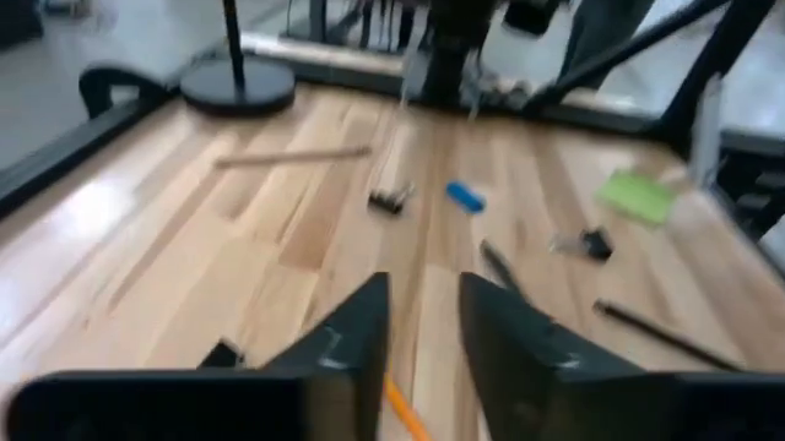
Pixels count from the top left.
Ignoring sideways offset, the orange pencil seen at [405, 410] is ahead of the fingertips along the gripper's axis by 4 in.
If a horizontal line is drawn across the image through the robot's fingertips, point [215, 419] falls below it.
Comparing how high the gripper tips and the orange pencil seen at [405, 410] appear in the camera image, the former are higher.
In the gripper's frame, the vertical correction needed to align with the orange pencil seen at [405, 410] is 6 in down.
